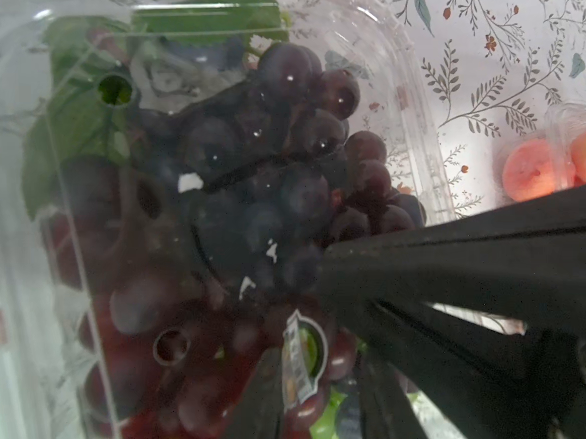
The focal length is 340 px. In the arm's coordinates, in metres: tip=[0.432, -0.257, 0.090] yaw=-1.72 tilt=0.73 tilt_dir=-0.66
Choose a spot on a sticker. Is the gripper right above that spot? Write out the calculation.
Sticker: pixel (301, 363)
Where the gripper would land: (327, 362)
Error right in the picture ≈ -0.009 m
Error up in the picture ≈ 0.002 m
Picture right, in the arm's axes = (cos(yaw), sin(yaw)) = (cos(-1.72), sin(-1.72)) = (-0.149, -0.989)
Picture up, in the arm's axes = (-sin(yaw), cos(yaw)) = (0.989, -0.149)
Move = error right × picture right + error up × picture up = -0.009 × (-0.149, -0.989) + 0.002 × (0.989, -0.149) = (0.003, 0.009) m
Target = tip + move = (0.432, -0.257) + (0.003, 0.009) = (0.435, -0.248) m
Length of the move = √(0.003² + 0.009²) = 0.009 m
Lined up (within 0.02 m)? 0.009 < 0.02, so yes
